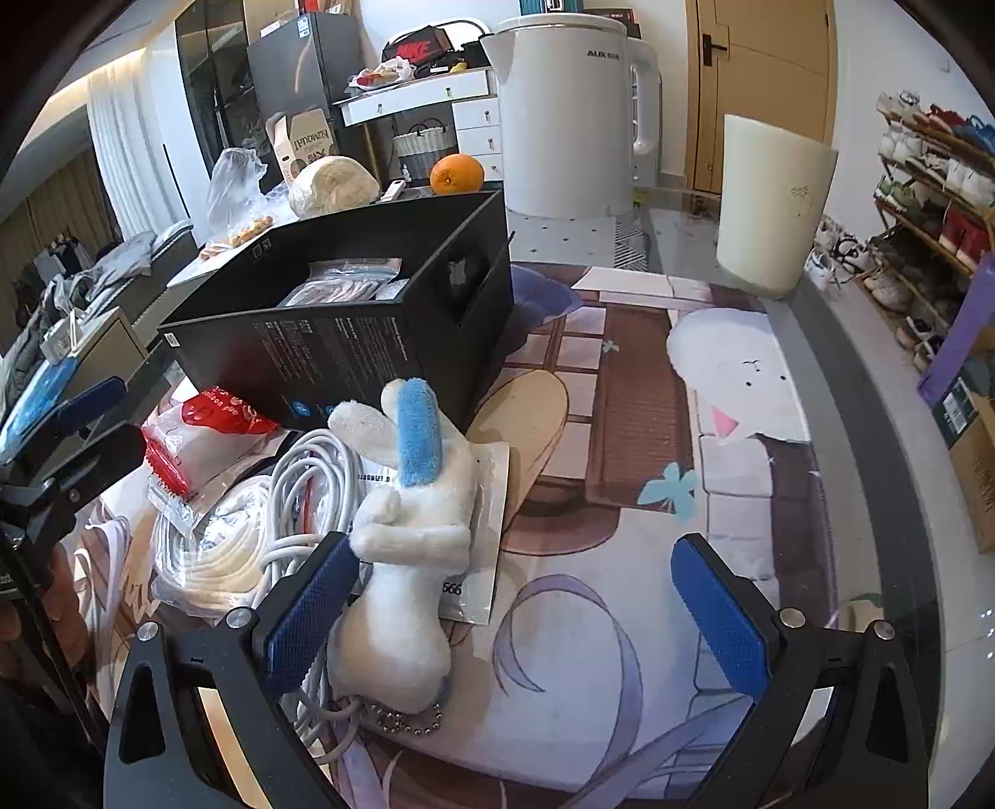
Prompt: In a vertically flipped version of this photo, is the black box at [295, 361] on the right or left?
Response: left

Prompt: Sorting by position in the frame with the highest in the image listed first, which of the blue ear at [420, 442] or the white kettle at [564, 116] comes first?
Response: the white kettle

